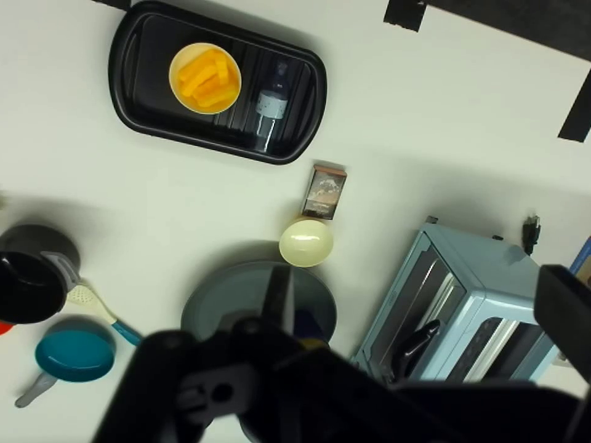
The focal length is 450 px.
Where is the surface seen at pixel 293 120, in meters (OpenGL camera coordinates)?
(-0.001, 0.134, -0.600)

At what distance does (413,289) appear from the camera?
703mm

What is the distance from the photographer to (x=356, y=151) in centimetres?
64.4

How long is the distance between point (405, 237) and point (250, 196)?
26.2cm

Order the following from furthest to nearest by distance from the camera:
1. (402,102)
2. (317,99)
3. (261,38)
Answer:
(402,102) > (317,99) > (261,38)

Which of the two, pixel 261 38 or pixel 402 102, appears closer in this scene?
pixel 261 38

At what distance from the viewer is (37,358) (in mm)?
730

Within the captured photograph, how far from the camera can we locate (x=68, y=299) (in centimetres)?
70.1

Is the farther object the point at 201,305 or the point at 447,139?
the point at 201,305

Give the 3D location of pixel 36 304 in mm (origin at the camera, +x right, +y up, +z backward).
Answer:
(-354, -115, -645)

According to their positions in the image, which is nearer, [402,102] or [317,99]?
[317,99]

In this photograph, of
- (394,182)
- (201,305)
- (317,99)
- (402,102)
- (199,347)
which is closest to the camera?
(199,347)

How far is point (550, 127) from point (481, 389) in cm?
68.9

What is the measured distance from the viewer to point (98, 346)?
0.744m

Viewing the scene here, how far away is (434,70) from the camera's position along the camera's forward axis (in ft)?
1.965

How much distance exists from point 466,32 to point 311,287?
1.425 feet

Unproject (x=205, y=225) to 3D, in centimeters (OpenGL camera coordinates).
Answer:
(-13.1, -0.6, -67.6)

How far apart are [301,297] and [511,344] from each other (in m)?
0.339

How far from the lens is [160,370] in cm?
10.0

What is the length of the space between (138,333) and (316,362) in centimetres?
72.8

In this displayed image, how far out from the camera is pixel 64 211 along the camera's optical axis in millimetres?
641

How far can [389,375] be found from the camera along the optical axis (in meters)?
0.725

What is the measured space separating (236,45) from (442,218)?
1.341ft
